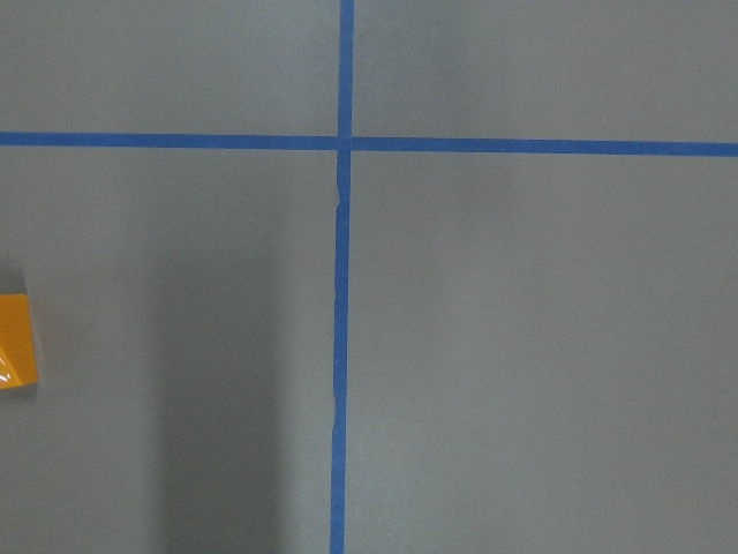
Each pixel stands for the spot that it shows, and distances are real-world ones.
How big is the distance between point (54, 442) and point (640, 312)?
0.432m

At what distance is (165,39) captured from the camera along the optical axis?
1.267ft

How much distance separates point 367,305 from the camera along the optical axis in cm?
38.5

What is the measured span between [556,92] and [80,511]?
0.457 meters

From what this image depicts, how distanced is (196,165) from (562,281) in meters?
0.277

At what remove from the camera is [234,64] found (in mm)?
387

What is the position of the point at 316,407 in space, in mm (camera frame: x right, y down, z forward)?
(-39, 95, 383)

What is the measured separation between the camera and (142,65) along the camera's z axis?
386 millimetres

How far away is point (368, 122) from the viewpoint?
1.269 feet

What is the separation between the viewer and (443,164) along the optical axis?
15.25 inches

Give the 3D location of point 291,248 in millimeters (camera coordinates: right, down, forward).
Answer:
(-57, -19, 385)

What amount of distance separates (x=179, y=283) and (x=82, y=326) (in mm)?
76

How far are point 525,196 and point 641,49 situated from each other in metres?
0.140

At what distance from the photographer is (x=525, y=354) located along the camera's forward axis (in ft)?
1.266

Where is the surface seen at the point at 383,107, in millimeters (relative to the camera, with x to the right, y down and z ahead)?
(9, -121, 387)

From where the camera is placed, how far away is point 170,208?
0.384m

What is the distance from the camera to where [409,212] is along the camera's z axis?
15.21 inches

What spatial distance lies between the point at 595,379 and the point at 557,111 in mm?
197
